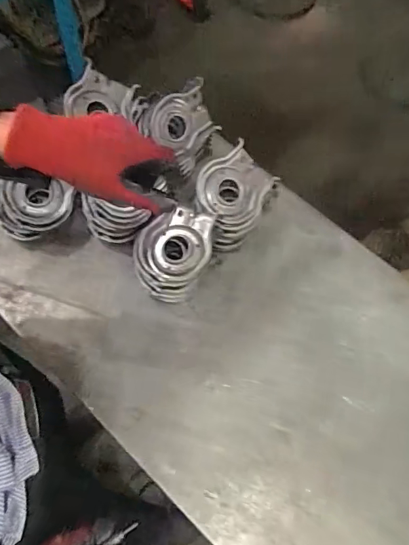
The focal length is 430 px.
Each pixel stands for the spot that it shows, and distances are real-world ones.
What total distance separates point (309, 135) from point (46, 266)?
61.09 inches

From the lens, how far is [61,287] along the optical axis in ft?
2.261

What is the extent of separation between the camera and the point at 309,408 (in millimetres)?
631

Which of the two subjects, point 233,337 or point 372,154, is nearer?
point 233,337

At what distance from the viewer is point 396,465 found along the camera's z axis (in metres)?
0.600

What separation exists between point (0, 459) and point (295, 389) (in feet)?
1.340

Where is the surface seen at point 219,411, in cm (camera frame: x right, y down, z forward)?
(2.2, 20.1, 62.2)

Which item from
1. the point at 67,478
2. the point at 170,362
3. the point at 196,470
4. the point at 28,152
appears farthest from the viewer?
the point at 67,478

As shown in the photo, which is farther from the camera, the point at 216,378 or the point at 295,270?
the point at 295,270

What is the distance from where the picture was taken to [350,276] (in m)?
0.716

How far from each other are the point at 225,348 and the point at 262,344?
58 millimetres

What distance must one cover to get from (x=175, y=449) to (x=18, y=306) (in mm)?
328

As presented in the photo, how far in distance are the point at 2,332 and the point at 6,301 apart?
0.049 metres

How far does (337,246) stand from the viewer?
73.6 centimetres

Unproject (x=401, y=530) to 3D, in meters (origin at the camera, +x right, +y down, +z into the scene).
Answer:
(0.260, 0.341, 0.569)

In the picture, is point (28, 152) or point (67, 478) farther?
point (67, 478)

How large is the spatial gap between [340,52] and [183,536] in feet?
6.359

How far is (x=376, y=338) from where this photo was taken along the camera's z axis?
67.4 centimetres

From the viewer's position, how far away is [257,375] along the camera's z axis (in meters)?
0.648

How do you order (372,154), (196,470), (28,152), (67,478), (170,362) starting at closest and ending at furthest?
1. (28,152)
2. (196,470)
3. (170,362)
4. (67,478)
5. (372,154)

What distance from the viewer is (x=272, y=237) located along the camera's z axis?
743 mm

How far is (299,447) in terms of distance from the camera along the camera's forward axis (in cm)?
61.3

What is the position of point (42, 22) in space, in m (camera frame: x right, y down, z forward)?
(-0.652, -1.008, 1.736)
